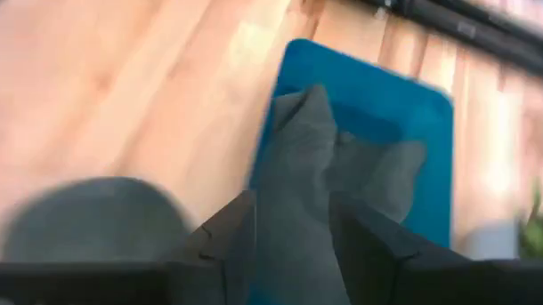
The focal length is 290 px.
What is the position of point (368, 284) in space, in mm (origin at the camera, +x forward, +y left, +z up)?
(75, -25, -34)

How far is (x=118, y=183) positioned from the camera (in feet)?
0.816

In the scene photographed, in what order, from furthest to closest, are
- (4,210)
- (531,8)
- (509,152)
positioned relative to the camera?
(531,8)
(509,152)
(4,210)

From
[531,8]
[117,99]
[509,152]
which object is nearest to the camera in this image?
[117,99]

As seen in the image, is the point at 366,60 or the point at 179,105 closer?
the point at 179,105

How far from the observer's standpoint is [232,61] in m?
0.334

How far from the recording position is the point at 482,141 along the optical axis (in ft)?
1.214

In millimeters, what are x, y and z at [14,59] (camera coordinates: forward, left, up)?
(285, 256, 93)

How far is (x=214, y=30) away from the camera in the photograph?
34.3 cm

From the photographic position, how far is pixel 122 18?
1.064ft

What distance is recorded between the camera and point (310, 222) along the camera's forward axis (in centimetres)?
26.9

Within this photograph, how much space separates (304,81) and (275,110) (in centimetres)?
4.9

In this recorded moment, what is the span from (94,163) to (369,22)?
0.376 metres

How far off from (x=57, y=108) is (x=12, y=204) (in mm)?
95

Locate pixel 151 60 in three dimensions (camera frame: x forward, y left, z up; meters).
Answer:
(0.314, 0.130, 0.100)

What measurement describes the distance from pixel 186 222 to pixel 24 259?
117 mm

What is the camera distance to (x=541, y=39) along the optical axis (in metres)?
0.436

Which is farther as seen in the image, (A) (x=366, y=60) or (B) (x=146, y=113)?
(A) (x=366, y=60)

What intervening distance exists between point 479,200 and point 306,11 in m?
0.317

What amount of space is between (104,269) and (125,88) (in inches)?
12.01

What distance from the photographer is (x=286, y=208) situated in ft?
0.891

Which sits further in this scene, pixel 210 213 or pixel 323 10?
pixel 323 10

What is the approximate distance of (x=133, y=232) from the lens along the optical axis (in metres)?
0.244
